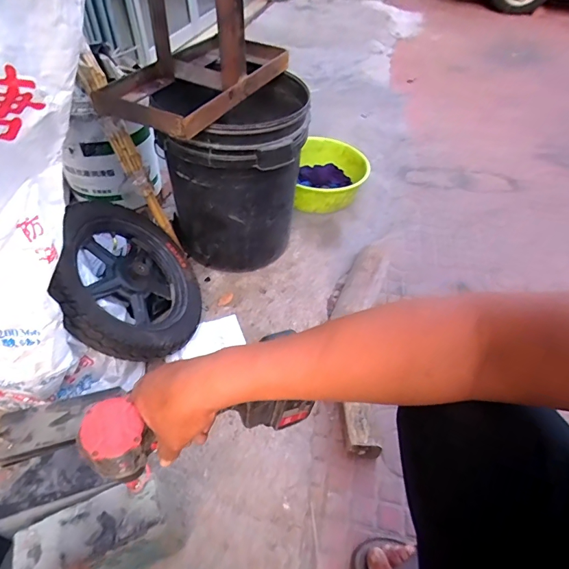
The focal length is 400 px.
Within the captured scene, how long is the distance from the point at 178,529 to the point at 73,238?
0.551 m

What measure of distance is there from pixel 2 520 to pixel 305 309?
2.303 feet

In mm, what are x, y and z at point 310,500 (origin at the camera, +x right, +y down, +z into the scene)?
(48, 401, 734)

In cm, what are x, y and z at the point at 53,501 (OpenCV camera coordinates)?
(-30.4, 28.6, 52.1)

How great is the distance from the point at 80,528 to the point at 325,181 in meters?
1.186

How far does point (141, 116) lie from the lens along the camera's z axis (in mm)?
700

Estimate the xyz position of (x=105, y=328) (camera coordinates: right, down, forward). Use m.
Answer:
(-0.318, 0.079, 0.704)

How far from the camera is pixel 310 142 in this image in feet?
4.619

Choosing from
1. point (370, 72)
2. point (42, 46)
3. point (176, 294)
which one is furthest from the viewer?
point (370, 72)

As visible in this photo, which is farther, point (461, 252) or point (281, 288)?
point (461, 252)

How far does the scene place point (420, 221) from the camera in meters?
1.387

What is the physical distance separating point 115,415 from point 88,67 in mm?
710

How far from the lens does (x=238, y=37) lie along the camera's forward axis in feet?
2.411

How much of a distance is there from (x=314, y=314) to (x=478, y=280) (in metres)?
0.612

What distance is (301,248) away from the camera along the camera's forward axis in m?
1.163

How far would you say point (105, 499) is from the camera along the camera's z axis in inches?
20.47

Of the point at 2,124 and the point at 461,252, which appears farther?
the point at 461,252

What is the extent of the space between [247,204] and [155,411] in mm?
620

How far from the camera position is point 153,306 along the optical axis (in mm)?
936

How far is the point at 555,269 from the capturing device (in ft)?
4.375

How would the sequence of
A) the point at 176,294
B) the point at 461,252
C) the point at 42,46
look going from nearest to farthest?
the point at 42,46, the point at 176,294, the point at 461,252

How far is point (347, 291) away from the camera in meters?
1.033

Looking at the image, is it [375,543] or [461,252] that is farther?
[461,252]
